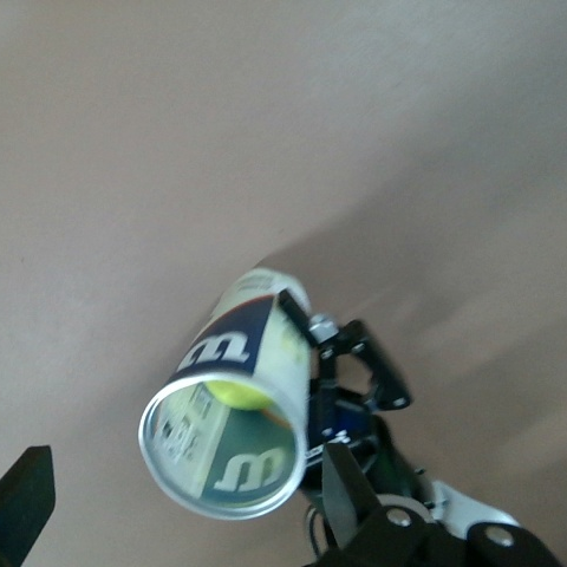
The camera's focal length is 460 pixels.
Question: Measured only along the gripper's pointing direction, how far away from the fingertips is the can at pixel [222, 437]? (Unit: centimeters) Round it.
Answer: 10 cm

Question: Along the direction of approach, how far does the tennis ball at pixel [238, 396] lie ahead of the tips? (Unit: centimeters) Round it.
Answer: 12 cm

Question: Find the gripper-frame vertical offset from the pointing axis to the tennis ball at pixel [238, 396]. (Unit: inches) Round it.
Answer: 1 in down

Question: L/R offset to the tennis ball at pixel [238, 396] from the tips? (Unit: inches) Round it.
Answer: 1 in to the right

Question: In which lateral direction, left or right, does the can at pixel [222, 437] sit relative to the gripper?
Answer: right

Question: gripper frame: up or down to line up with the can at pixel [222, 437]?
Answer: down

